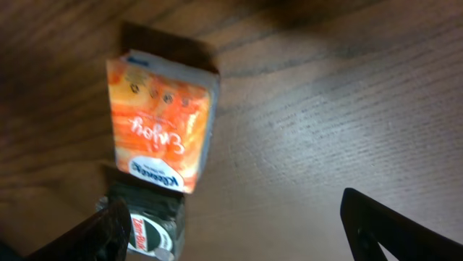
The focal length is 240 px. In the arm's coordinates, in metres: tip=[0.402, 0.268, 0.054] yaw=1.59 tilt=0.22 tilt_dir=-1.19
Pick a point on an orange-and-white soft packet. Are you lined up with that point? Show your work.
Orange-and-white soft packet: pixel (163, 91)
Spot straight below the gripper: (250, 138)
Offset right in the image ≈ -0.039 m
Offset up in the image ≈ 0.038 m
Image right, in the arm's axes = (cos(yaw), sin(yaw)) = (cos(1.59), sin(1.59)) = (-0.019, 1.000)
Image up, in the arm's axes = (-sin(yaw), cos(yaw)) = (-1.000, -0.019)
Move = offset right × image right + offset up × image up = -0.039 × (-0.019, 1.000) + 0.038 × (-1.000, -0.019) = (-0.037, -0.040) m
New position = tip + move = (0.402, 0.268) + (-0.037, -0.040) = (0.365, 0.228) m
Length of the move = √((-0.037)² + (-0.040)²) = 0.054 m
Lined up (within 0.02 m)? 0.054 ≥ 0.02, so no
